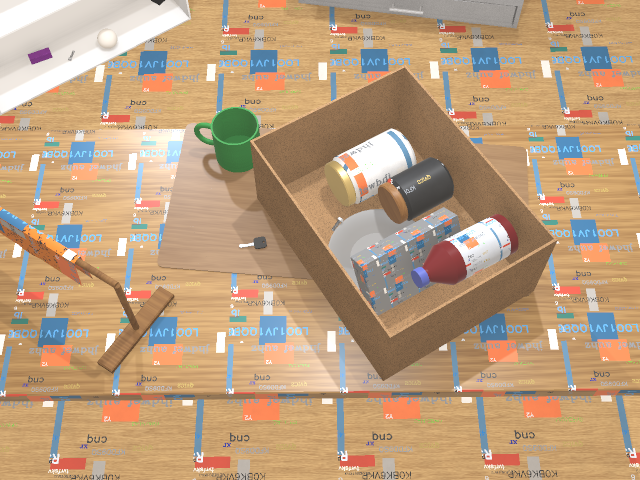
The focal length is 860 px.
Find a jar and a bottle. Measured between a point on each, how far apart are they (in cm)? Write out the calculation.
Jar: at (368, 166), depth ≈ 144.3 cm
Bottle: at (468, 252), depth ≈ 130.7 cm
Offset across the image ≈ 20.3 cm
Depth offset = 144.3 - 130.7 = 13.6 cm
Distance = √(offset across the image² + depth offset²) = √(20.3² + 13.6²) = 24.4 cm
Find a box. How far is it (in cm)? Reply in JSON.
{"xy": [399, 259], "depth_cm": 133.1}
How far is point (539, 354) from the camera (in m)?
1.370
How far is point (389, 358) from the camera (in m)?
1.273
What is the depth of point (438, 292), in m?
1.421
